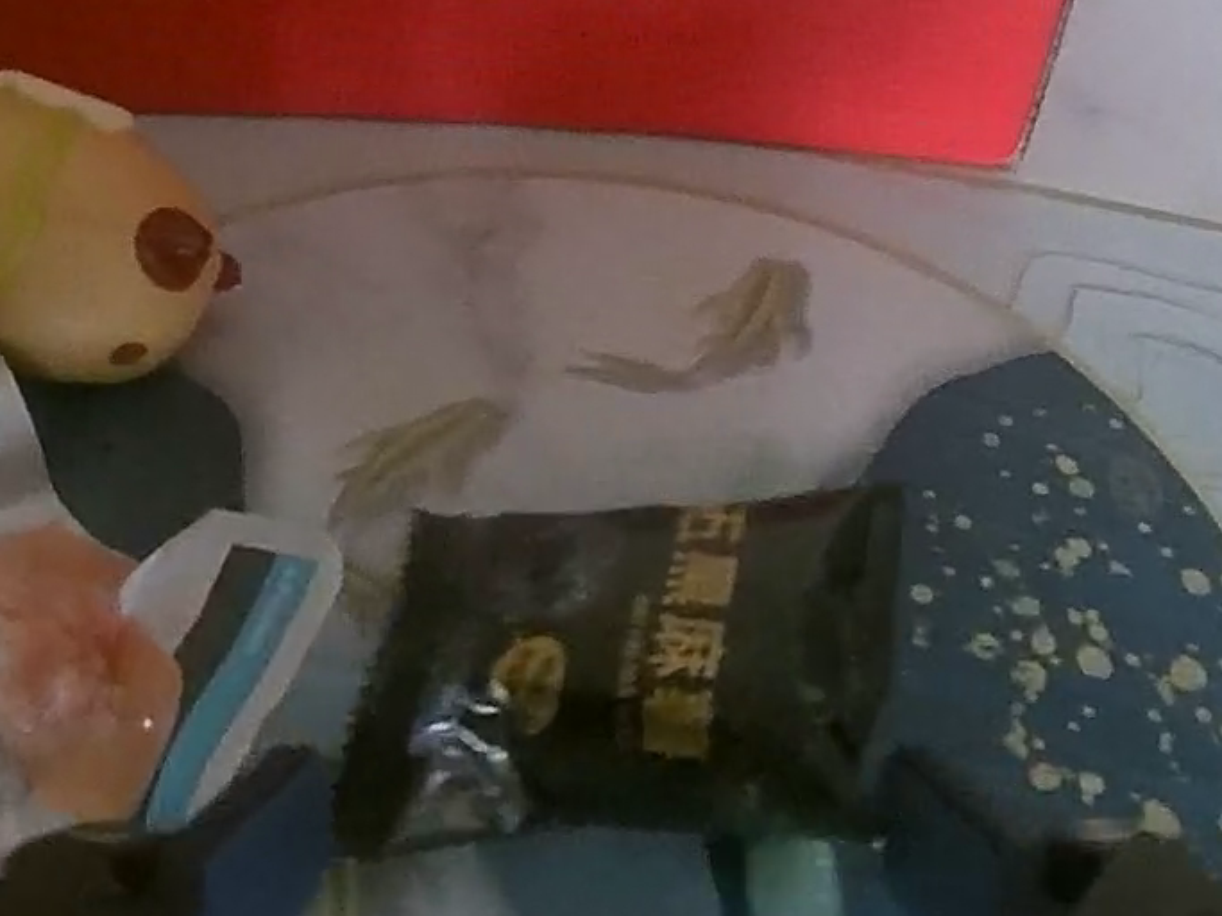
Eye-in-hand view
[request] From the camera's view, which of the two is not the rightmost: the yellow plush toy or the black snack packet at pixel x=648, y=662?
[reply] the yellow plush toy
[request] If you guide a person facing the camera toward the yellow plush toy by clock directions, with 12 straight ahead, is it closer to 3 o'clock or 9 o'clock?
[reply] 3 o'clock
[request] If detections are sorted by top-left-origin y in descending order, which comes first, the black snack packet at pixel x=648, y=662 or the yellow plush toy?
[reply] the black snack packet
